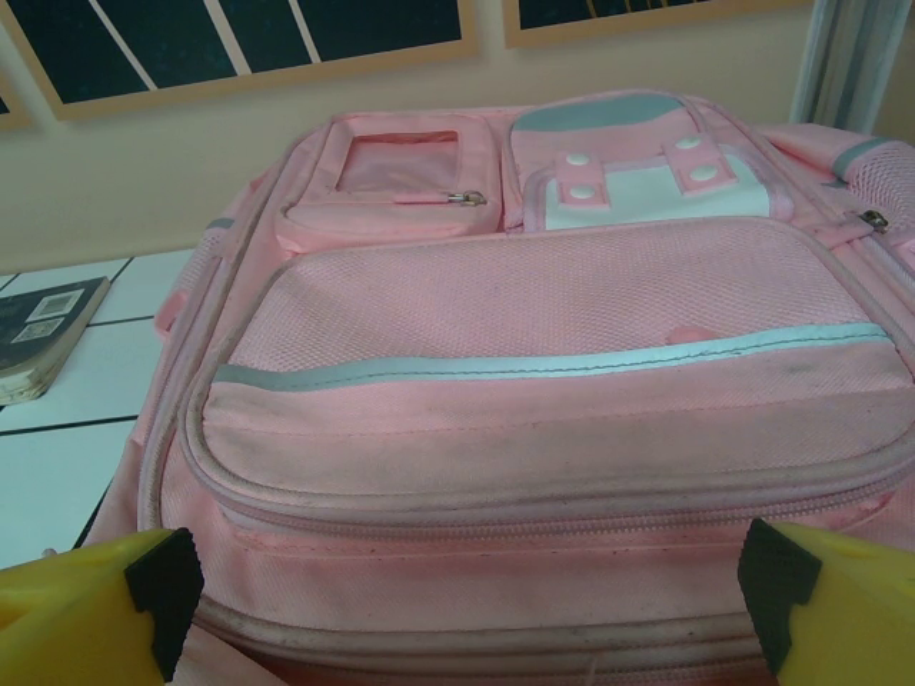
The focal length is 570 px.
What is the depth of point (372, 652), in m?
0.150
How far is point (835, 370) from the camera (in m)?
0.178
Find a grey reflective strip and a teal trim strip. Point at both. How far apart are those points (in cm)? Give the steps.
Grey reflective strip: pixel (855, 150), depth ≈ 29.4 cm
Teal trim strip: pixel (379, 370), depth ≈ 19.5 cm
Offset across the image ≈ 26.2 cm
Depth offset = 29.4 − 19.5 = 9.9 cm
Straight-line distance = √(offset across the image² + depth offset²) = √(26.2² + 9.9²) = 28.0 cm
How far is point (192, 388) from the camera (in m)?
0.203
